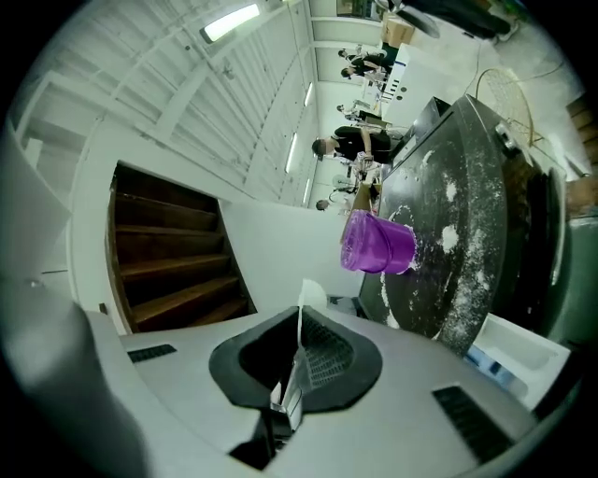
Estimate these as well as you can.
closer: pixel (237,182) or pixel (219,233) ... pixel (219,233)
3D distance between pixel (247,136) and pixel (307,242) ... 7.0 feet
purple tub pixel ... (377,245)
